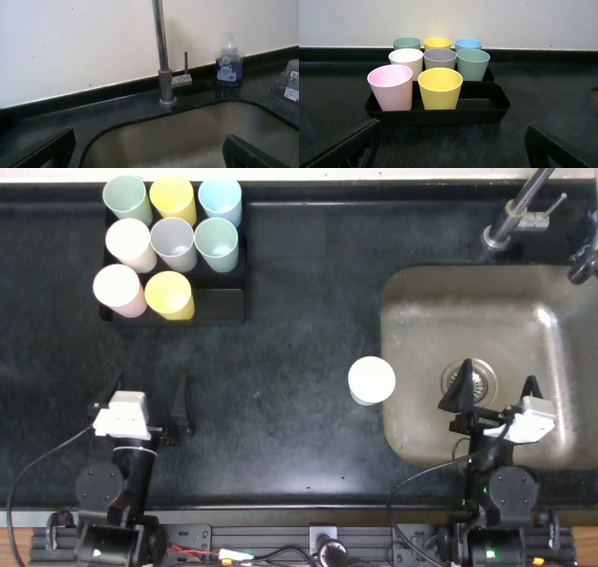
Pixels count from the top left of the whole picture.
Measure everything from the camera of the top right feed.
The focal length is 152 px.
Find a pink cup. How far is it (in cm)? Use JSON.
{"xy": [391, 87], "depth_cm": 23.7}
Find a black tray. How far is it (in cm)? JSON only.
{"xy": [495, 100], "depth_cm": 33.3}
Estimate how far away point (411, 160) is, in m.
0.228
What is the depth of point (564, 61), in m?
0.528
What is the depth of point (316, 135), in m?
0.258
